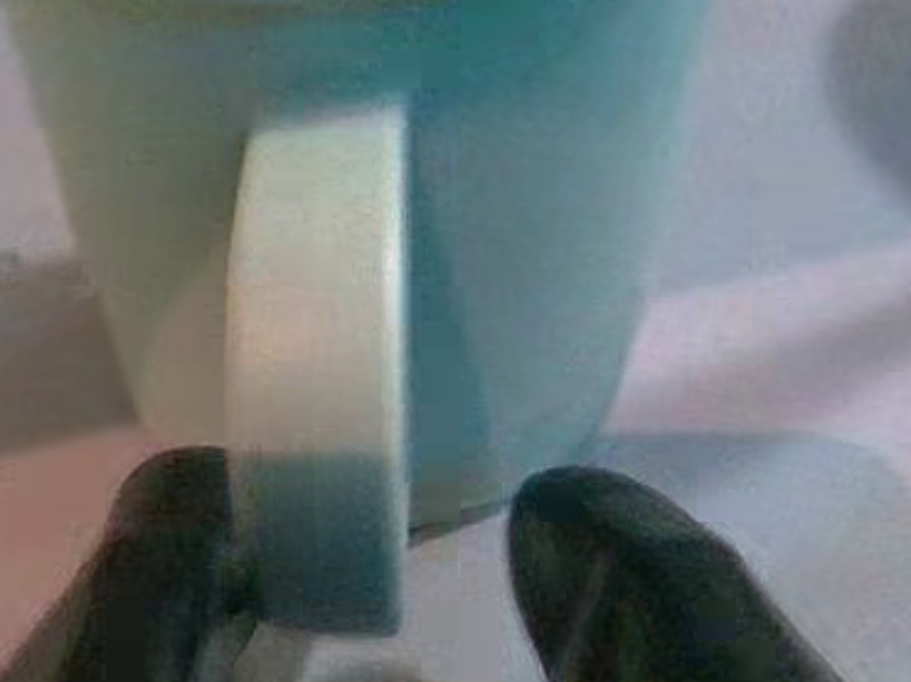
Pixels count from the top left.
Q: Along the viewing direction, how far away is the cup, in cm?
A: 7.9
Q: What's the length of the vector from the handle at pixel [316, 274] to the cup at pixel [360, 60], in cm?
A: 1.9
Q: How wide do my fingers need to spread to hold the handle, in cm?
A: 1.3
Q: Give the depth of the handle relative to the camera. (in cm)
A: 7.3
